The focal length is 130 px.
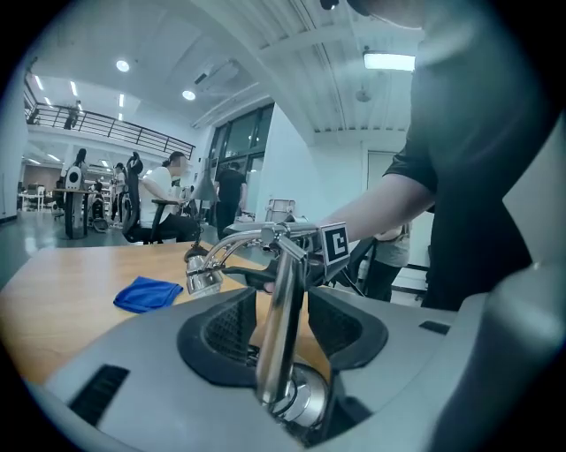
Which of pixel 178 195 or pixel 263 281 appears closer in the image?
pixel 263 281

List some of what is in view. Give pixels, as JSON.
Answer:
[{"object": "upright post", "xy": [281, 327]}]

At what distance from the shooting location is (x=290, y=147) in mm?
2793

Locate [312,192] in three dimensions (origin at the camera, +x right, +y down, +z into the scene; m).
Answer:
(0.582, -0.653, 2.617)

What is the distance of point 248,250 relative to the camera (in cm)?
254.0

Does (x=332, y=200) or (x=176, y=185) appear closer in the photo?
(x=332, y=200)

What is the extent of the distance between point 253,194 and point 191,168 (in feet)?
11.138

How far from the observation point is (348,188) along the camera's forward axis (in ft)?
7.679

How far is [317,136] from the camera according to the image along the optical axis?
245.1 centimetres

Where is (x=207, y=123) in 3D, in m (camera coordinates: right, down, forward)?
(-3.128, -4.166, 4.265)

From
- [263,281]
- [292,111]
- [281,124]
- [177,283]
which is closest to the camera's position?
[263,281]

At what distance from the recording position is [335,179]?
243.4 cm

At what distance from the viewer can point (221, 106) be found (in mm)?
3509

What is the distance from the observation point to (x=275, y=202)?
291.4 centimetres

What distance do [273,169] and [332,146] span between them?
137.6cm

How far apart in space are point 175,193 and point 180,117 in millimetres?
3079

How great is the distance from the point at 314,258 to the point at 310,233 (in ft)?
0.112

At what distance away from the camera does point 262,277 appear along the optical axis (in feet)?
0.594
